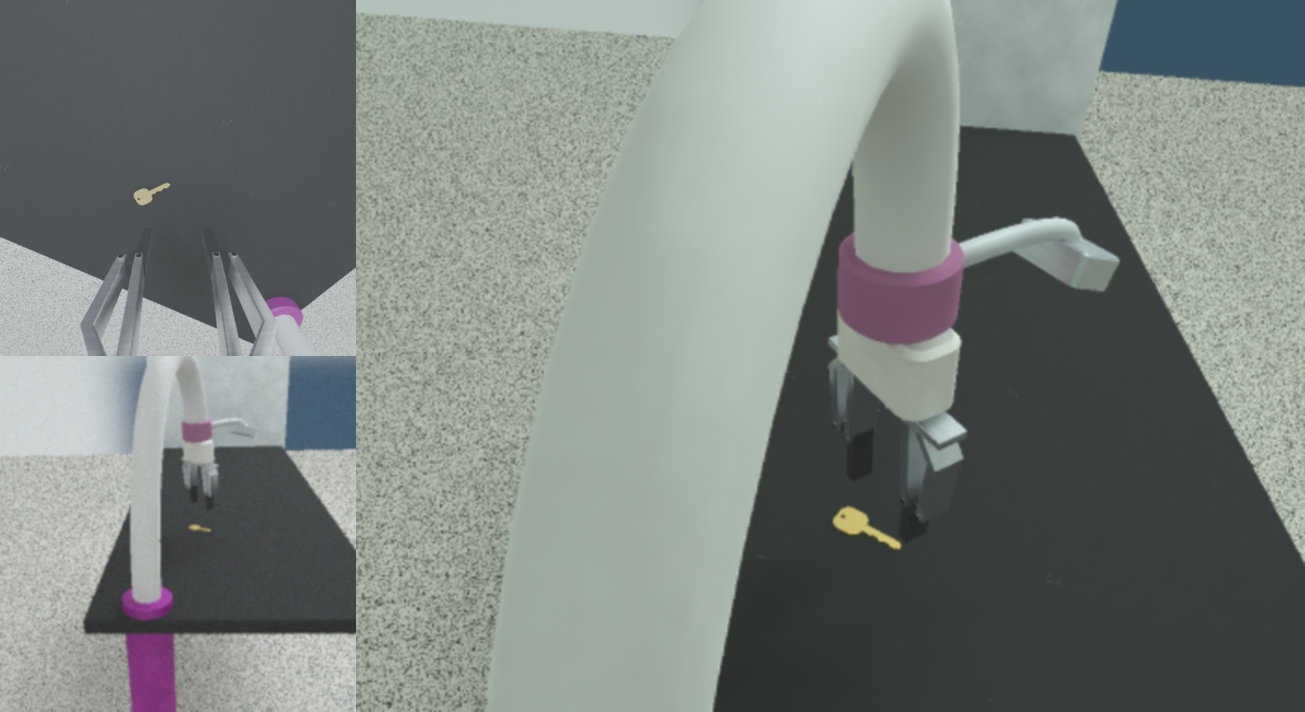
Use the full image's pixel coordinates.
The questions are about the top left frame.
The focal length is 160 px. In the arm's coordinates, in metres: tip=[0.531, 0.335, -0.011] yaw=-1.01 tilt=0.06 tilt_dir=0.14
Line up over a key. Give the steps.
Key: at (147, 193)
Where the gripper would land: (175, 201)
Offset right in the picture ≈ -0.041 m
Offset up in the picture ≈ 0.015 m
Picture right, in the arm's axes = (cos(yaw), sin(yaw)) = (cos(-1.01), sin(-1.01)) = (0.532, -0.847)
Picture up, in the arm's axes = (-sin(yaw), cos(yaw)) = (0.847, 0.532)
Move = offset right × picture right + offset up × picture up = -0.041 × (0.532, -0.847) + 0.015 × (0.847, 0.532) = (-0.009, 0.043) m
New position = tip + move = (0.531, 0.335) + (-0.009, 0.043) = (0.522, 0.378) m
Length of the move = √((-0.009)² + 0.043²) = 0.044 m
Lined up already (within 0.02 m)? 0.044 ≥ 0.02, so no
